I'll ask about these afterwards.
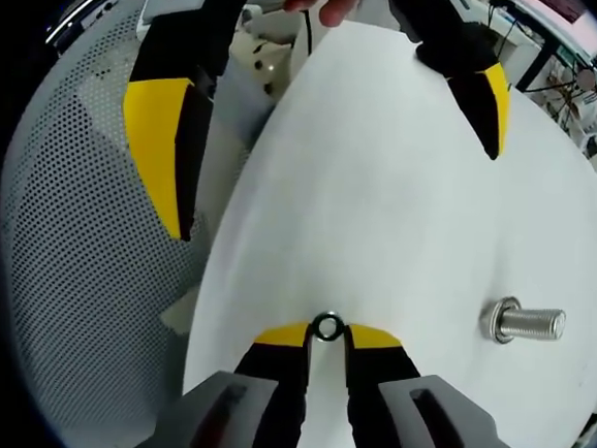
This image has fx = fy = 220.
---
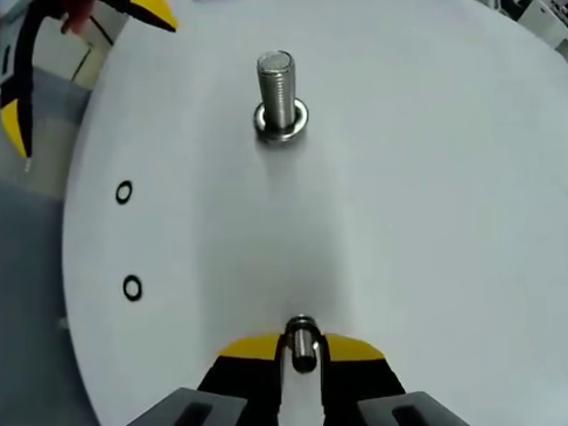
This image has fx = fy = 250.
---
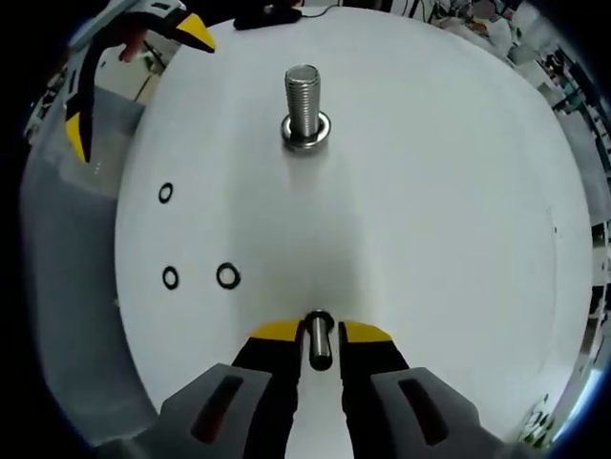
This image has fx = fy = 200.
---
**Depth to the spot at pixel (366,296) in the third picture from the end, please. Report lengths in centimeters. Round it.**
12 cm.

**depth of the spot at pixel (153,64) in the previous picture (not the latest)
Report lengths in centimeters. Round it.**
20 cm.

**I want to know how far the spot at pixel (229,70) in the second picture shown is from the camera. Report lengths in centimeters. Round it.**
19 cm.

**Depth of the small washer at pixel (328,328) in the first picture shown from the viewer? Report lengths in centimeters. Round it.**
12 cm.

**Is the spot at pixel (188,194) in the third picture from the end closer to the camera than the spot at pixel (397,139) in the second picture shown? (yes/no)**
Yes.

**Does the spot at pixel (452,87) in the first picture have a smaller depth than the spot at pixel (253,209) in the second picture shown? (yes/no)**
Yes.

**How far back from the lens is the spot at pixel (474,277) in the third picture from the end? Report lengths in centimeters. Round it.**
12 cm.

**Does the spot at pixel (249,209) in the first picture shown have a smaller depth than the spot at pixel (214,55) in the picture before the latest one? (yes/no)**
Yes.

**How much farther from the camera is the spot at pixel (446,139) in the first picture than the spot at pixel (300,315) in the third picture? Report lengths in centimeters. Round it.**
2 cm.

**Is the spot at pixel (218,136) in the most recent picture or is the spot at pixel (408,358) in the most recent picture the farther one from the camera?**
The spot at pixel (218,136) in the most recent picture.

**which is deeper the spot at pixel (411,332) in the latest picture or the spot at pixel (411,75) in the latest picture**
The spot at pixel (411,75) in the latest picture.

